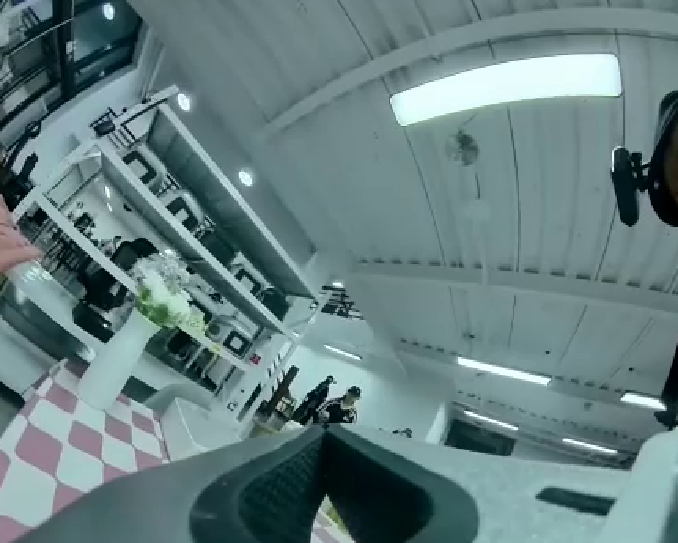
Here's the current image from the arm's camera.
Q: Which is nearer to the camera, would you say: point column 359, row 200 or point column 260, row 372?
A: point column 260, row 372
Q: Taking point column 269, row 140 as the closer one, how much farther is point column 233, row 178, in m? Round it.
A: 1.6
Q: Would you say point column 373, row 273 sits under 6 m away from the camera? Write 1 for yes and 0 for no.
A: 1
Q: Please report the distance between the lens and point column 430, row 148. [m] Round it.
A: 1.8
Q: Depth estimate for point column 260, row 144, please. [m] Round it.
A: 2.3
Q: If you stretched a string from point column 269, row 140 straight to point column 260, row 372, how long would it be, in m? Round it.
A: 2.3
